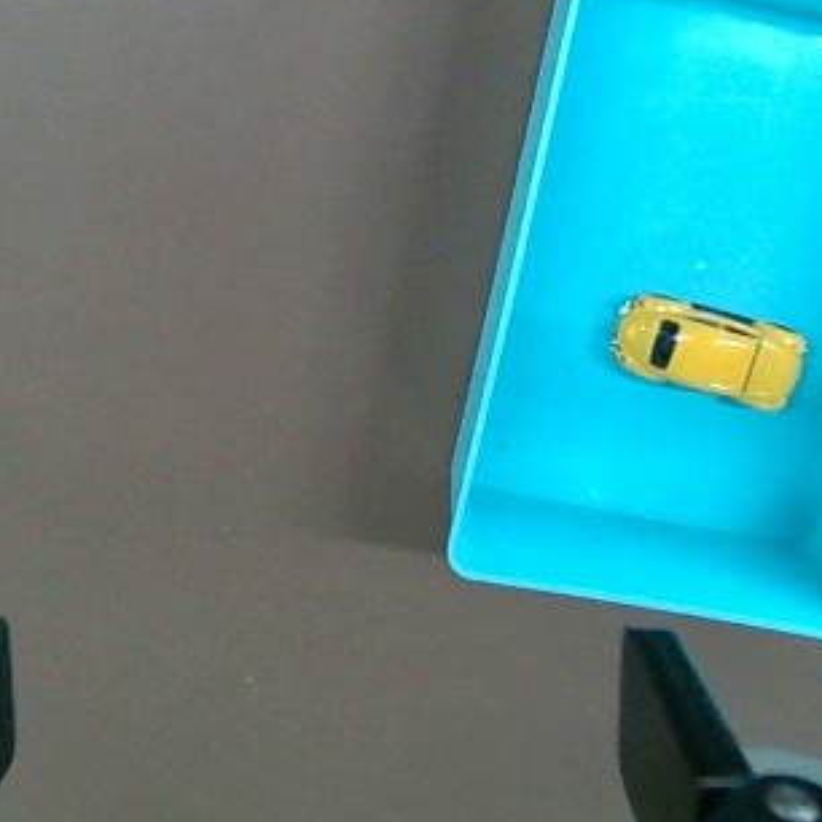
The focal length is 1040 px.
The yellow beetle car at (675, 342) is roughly 4.4 centimeters across.
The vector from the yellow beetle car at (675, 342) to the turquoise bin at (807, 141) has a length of 13.8 centimeters.
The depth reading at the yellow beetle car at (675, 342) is 55.0 centimeters.
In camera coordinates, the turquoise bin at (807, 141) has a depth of 57.4 centimeters.
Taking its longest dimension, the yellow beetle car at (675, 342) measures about 10.0 centimeters.
